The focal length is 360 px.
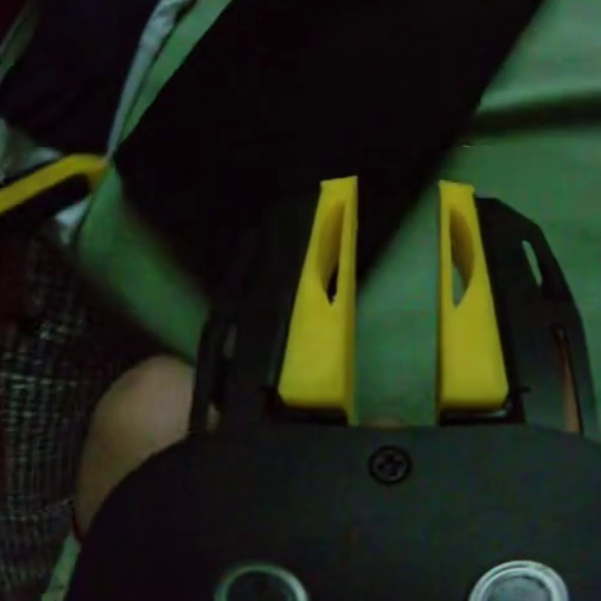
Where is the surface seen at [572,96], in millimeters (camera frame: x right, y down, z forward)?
(199, -144, 180)

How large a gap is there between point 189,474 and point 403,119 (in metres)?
0.266

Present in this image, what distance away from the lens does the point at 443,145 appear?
23.0 cm

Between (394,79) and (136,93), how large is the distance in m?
0.322

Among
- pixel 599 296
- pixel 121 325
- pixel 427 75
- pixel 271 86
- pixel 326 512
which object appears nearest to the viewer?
pixel 326 512

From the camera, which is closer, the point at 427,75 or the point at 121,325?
the point at 427,75

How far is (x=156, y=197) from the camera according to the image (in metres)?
0.358

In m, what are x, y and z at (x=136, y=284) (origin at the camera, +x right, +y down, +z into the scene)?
(-0.180, -0.009, 0.383)

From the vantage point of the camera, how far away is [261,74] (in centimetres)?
29.6

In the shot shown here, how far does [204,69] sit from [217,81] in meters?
0.030

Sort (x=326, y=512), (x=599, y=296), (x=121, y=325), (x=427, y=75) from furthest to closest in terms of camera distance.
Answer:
(x=121, y=325) → (x=427, y=75) → (x=599, y=296) → (x=326, y=512)

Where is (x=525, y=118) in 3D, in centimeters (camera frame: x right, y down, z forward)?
(16.4, -13.0, 20.1)

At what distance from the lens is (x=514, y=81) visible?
0.202 meters

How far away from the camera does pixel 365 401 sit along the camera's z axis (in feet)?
0.848

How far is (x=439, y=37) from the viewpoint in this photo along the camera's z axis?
0.734 feet

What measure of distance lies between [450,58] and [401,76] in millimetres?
45

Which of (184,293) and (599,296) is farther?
(184,293)

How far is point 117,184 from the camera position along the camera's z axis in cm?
39.9

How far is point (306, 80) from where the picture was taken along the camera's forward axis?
0.276m

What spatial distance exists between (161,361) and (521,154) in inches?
14.54

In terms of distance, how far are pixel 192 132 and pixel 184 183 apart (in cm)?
5.2

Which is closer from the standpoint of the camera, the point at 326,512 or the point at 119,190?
the point at 326,512

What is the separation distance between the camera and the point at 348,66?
0.258 meters
